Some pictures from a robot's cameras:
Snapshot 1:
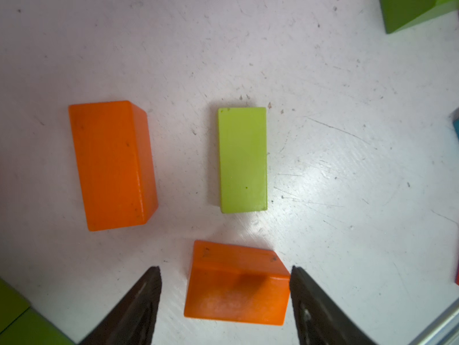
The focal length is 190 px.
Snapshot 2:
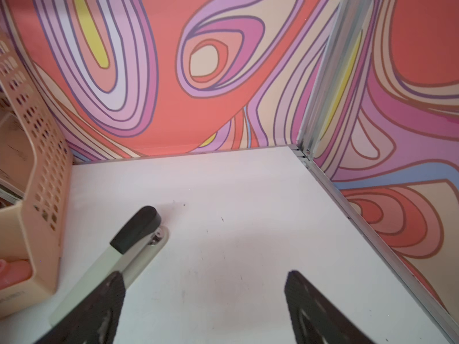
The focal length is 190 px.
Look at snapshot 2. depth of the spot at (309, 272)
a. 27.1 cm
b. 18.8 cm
a
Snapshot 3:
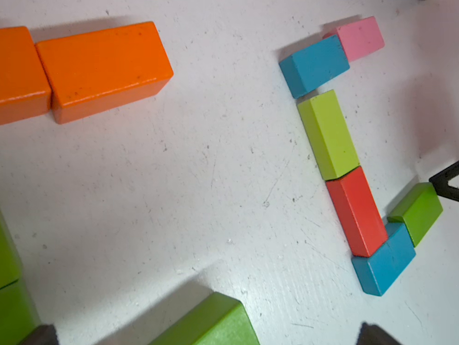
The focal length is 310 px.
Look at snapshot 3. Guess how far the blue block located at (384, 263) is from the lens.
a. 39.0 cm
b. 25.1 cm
b
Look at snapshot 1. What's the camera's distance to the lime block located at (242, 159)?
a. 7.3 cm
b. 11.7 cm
b
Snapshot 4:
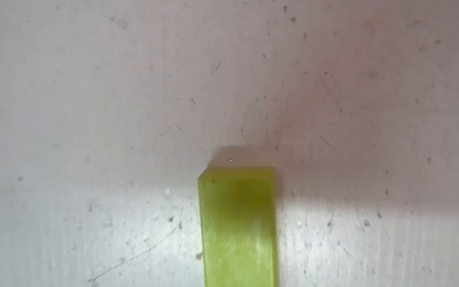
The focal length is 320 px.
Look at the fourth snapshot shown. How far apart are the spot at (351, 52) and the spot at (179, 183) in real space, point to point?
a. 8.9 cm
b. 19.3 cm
a
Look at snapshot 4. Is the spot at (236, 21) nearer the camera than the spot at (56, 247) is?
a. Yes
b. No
a
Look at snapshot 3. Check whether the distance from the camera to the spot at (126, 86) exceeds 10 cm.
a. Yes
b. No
a
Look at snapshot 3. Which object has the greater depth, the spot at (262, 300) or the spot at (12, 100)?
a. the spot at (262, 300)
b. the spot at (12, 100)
a
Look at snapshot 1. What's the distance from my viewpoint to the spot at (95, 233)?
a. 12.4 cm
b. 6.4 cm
a
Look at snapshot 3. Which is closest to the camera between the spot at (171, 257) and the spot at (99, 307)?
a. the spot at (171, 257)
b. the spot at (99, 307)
b
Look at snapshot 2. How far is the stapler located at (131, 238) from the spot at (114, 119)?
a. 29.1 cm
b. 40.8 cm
a
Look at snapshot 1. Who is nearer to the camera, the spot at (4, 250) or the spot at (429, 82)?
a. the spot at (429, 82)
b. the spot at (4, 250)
b
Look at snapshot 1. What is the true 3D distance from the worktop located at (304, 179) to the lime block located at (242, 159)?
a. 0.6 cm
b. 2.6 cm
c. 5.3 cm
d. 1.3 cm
c
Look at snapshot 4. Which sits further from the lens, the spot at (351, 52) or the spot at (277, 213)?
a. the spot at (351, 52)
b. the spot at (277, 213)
b
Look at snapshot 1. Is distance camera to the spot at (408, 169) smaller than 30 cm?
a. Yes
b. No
a
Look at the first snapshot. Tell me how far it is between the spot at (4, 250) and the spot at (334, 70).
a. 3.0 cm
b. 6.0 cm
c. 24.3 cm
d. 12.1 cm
c
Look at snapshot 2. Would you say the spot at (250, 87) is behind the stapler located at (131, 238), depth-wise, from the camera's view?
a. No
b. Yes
b
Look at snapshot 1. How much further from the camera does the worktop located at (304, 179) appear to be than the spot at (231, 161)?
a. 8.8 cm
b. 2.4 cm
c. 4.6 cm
b
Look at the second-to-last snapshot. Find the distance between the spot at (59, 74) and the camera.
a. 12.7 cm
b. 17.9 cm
a
